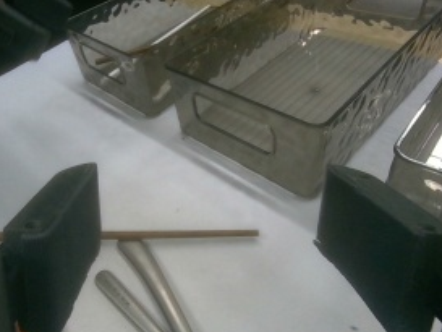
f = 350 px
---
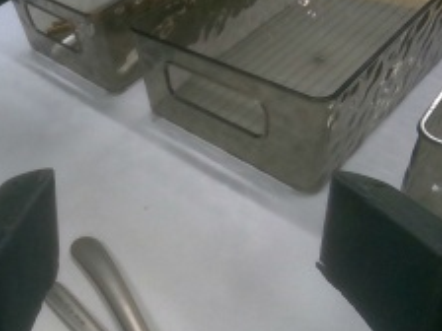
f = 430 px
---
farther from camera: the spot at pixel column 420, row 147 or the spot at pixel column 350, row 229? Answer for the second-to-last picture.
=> The spot at pixel column 420, row 147 is more distant.
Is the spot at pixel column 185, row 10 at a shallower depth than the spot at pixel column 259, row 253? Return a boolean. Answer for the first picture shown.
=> false
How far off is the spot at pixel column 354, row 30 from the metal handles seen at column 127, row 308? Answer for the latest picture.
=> Somewhere around 309 millimeters.
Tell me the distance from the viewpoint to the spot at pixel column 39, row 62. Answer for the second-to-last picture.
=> 497 millimeters or so.
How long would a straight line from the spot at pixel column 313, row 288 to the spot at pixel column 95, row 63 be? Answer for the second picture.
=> About 242 millimeters, straight-line.
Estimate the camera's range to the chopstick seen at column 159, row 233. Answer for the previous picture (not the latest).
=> Looks like 264 millimeters.
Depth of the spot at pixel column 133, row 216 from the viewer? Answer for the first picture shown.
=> It's roughly 288 millimeters from the lens.
